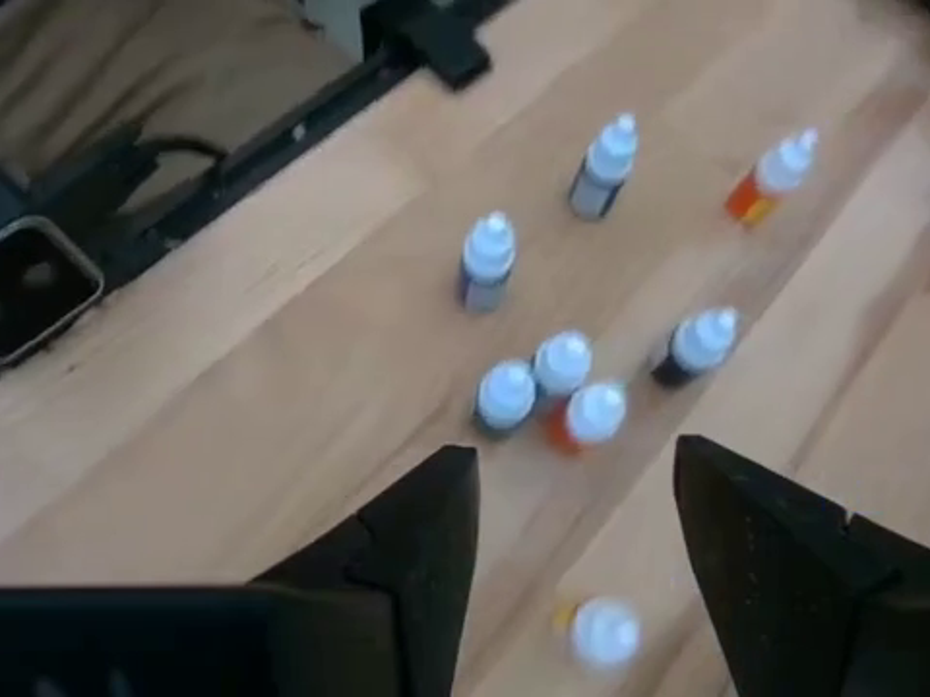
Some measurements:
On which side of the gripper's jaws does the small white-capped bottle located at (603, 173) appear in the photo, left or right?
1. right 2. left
1.
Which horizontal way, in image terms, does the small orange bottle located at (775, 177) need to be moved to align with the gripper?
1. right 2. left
2.
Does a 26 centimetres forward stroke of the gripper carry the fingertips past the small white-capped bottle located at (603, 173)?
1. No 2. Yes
2.
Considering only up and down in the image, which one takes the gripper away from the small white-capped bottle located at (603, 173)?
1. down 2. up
1.
